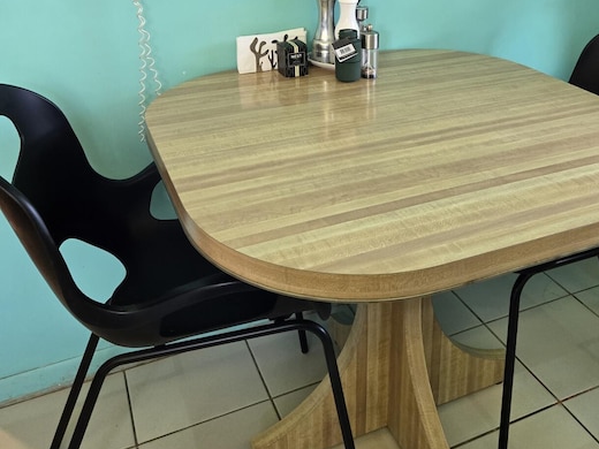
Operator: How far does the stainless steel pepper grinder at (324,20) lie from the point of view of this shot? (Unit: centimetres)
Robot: 187.7cm
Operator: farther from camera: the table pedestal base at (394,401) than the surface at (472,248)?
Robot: Yes
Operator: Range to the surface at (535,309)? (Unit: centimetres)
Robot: 219.0cm
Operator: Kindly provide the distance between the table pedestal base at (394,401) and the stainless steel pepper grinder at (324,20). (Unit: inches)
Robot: 32.9in
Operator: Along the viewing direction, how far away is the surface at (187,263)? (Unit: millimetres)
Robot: 1683mm
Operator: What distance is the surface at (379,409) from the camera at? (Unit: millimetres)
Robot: 1758mm
